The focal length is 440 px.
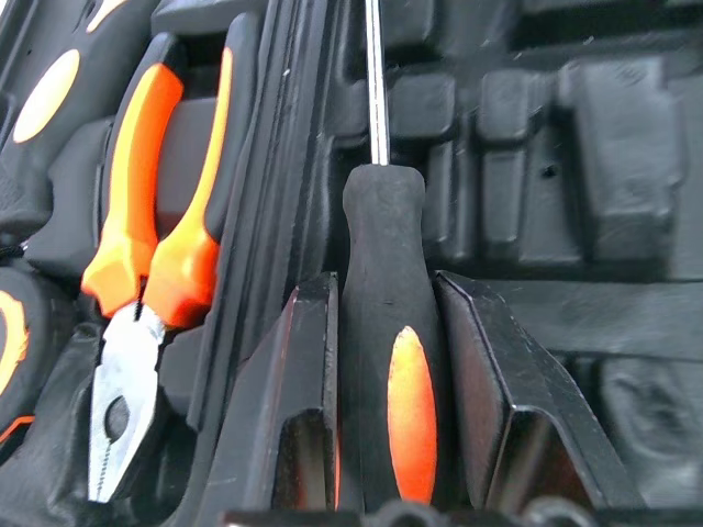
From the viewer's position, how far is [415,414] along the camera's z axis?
2.85 inches

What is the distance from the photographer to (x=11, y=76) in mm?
196

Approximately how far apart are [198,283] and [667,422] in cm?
10.8

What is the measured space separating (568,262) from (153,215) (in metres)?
0.117

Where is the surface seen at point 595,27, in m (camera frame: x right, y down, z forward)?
(0.069, -0.067, 0.120)

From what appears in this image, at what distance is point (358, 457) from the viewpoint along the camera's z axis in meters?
0.071

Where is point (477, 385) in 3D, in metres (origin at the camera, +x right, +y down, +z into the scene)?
(0.019, 0.019, 0.067)

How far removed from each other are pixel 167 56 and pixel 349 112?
0.239 ft

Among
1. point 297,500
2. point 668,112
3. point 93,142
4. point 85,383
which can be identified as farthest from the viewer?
point 93,142

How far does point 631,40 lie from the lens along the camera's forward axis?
0.119 m

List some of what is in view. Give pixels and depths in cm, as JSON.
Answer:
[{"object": "screwdriver", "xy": [387, 276], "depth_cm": 8.4}]

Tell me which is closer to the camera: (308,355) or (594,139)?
(308,355)

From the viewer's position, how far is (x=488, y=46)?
0.406ft

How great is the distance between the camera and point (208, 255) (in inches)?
4.59

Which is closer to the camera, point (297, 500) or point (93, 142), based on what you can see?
point (297, 500)

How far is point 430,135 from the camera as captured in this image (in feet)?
0.367

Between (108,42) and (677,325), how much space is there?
0.198 m

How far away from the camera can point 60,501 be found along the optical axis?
105 millimetres
